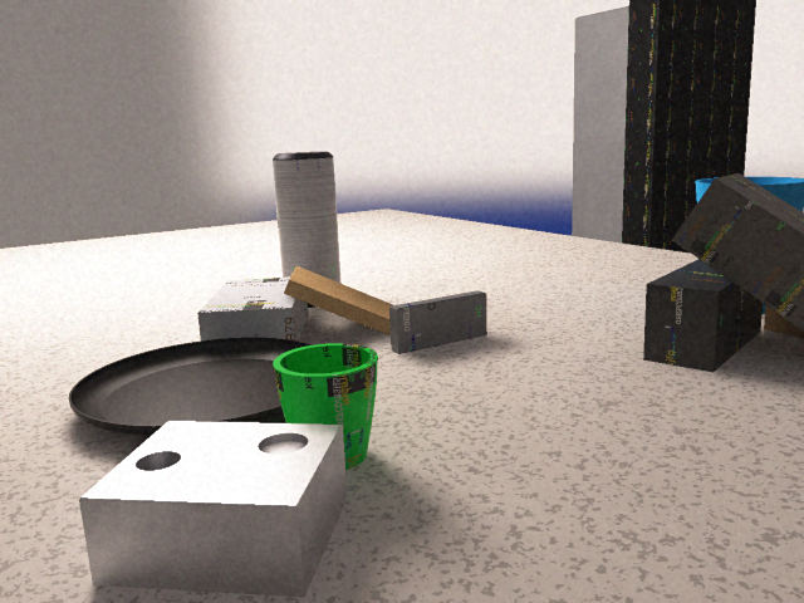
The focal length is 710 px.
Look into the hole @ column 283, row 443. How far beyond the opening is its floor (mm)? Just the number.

4

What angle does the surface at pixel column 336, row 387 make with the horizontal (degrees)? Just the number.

85

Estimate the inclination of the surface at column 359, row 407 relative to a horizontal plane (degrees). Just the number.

81

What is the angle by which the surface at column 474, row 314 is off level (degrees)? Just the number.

90

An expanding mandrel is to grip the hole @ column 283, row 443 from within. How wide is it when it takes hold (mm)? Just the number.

19

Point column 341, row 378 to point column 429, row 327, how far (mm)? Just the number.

196

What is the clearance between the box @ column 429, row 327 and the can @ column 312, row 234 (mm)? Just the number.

149

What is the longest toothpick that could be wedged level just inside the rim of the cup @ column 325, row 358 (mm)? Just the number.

41

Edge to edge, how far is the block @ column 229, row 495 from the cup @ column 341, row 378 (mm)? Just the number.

16

